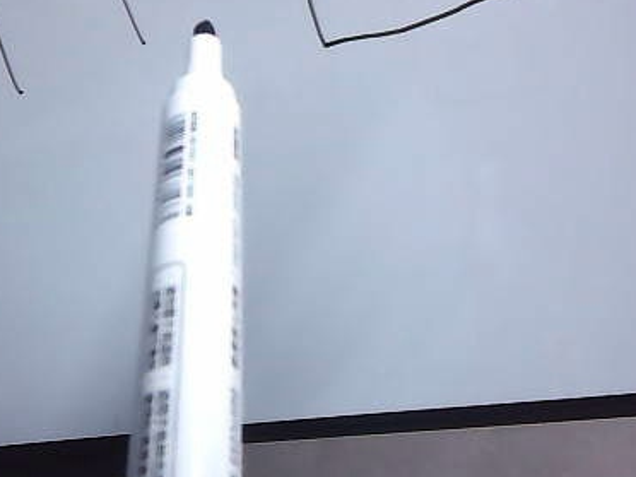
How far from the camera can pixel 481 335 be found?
432 millimetres

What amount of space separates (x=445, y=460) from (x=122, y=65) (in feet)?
3.751

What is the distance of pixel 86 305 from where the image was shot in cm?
46.5

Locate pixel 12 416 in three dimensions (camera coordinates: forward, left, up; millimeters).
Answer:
(536, 215, -125)

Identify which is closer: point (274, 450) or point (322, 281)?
point (322, 281)

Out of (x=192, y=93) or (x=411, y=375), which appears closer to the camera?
(x=192, y=93)

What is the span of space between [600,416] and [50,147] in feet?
1.103

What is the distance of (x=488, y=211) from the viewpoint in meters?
0.389

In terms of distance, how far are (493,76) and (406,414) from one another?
0.711 ft

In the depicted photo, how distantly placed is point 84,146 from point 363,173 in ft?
0.481

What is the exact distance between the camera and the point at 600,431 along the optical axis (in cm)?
132.8

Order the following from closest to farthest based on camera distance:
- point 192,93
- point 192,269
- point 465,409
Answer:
point 192,269 → point 192,93 → point 465,409

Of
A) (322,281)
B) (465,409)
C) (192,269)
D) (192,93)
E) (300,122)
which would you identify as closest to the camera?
(192,269)

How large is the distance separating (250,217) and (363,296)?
7.6 cm

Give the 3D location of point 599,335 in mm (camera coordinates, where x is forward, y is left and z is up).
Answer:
(422, -147, -51)

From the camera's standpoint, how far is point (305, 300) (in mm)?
436

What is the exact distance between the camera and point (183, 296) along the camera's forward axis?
0.380ft

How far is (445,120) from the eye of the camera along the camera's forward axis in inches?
14.37

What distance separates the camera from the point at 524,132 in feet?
1.194

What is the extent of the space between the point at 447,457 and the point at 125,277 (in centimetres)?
104.7

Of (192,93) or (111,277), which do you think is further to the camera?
(111,277)

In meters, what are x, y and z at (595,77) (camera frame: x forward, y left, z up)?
(0.346, -0.119, 0.069)

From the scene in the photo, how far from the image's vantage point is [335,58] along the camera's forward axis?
355 mm
